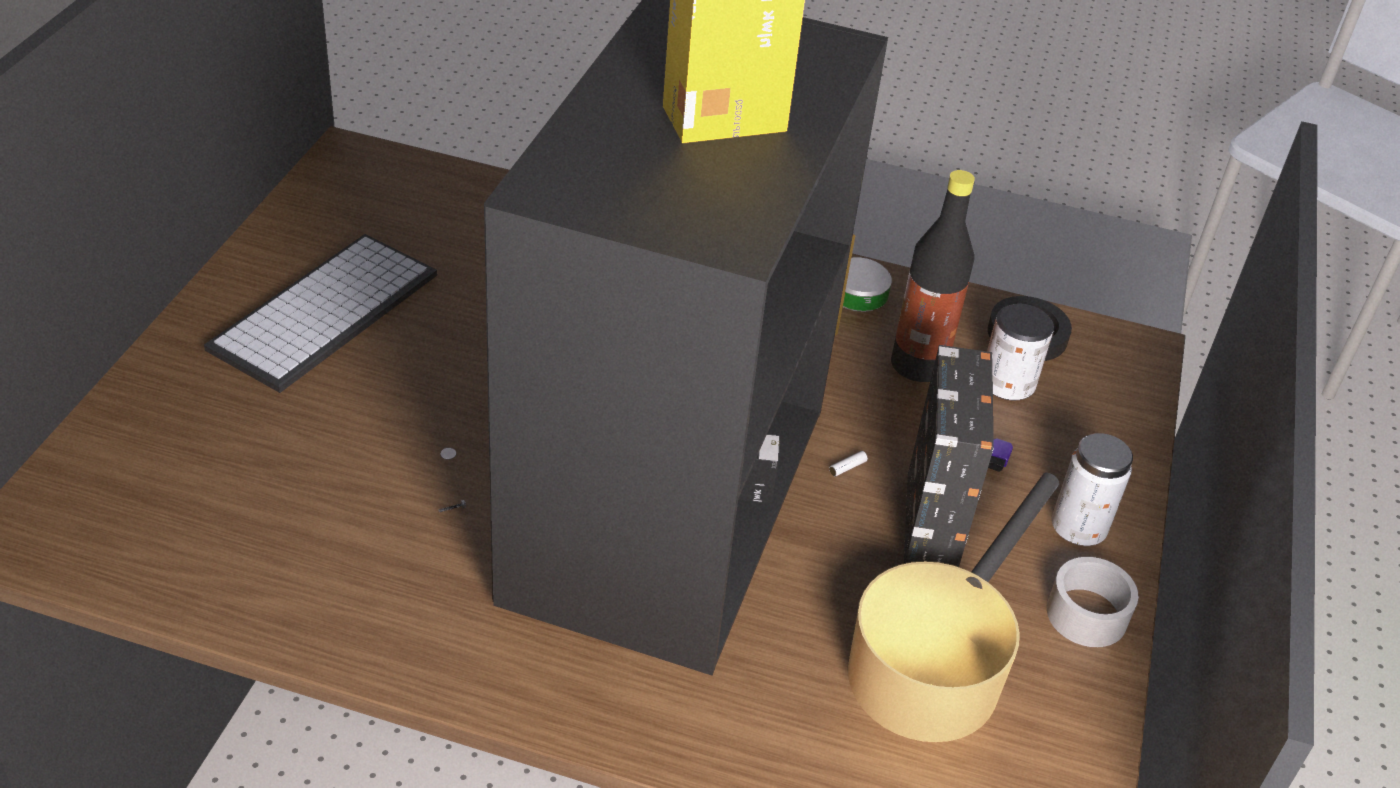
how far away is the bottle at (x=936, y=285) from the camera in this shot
1.94 m
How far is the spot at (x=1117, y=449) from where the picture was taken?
1.79 m
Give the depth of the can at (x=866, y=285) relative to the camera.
2.13 m
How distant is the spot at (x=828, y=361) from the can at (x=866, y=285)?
0.25 m
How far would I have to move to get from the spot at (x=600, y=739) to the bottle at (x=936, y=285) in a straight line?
0.72 m
